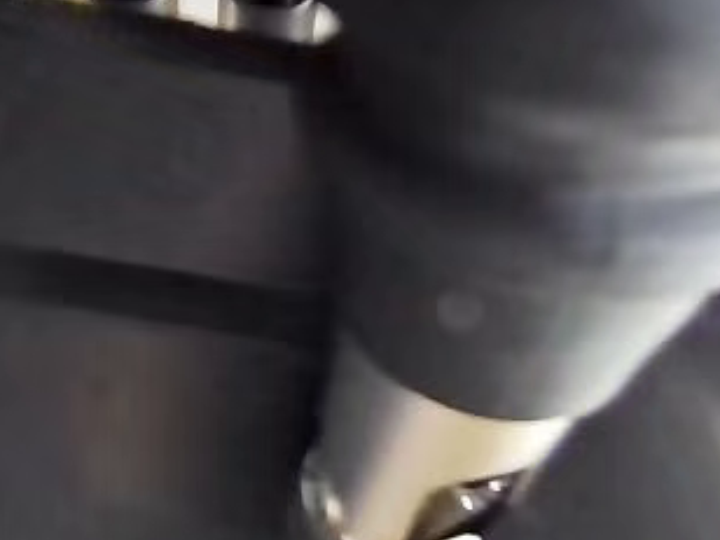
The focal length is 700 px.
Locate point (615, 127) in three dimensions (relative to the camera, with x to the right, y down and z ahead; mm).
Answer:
(17, -10, 53)

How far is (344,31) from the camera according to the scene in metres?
0.06

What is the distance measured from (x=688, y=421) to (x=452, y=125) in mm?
113

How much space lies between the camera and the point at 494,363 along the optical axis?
0.235ft

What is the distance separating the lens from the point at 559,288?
63 millimetres

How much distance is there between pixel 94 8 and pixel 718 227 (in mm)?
109

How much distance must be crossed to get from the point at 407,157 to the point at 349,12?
1.2cm

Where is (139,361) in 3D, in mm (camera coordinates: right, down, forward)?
(-40, 17, 123)

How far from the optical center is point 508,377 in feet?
0.24

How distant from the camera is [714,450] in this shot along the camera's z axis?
0.474ft

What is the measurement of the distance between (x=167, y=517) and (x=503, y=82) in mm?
103

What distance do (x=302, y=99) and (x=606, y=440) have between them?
108mm

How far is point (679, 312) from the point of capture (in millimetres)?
67

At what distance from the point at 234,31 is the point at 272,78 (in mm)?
10

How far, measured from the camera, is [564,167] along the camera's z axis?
5.6 centimetres

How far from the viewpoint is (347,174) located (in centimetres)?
6.5

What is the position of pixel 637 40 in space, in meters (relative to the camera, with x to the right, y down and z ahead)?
(0.017, -0.014, 0.049)

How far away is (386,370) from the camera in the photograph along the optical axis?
3.07 inches
